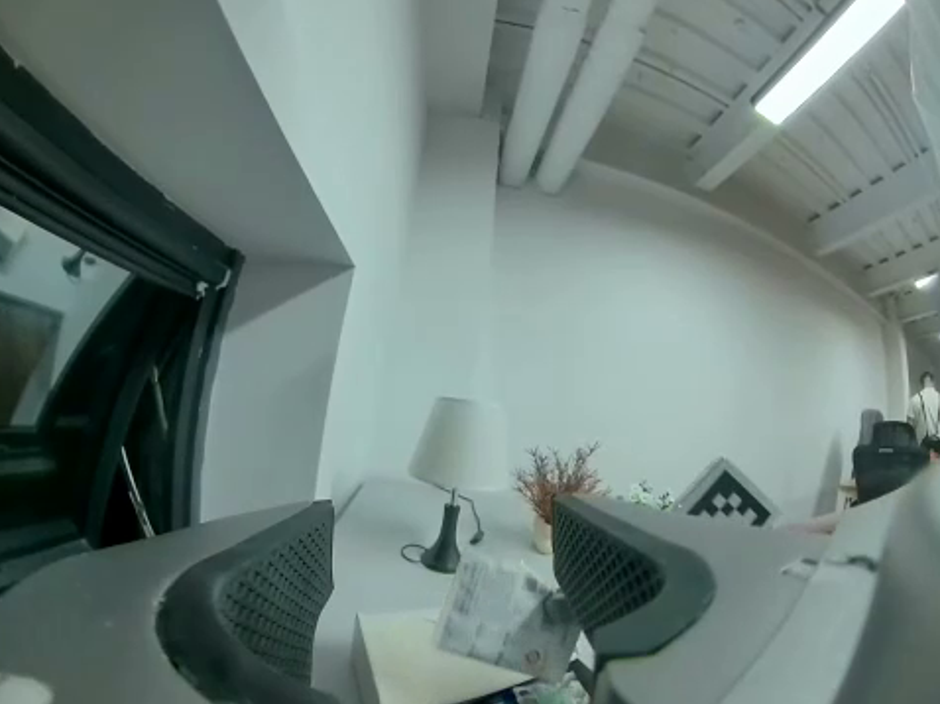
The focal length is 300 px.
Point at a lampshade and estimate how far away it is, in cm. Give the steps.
Position in the image: (459, 453)
Edges: (457, 488), (467, 400)
Size in the image = sqrt((467 - 457)**2 + (488 - 400)**2) = 89 px
Actual size ~ 16.4 cm
Depth = focal length * actual size / size in the image = 300 * 16.4 / 89 = 55.3 cm
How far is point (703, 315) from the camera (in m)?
1.376
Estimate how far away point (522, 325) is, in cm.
137.3
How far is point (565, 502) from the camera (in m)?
0.100
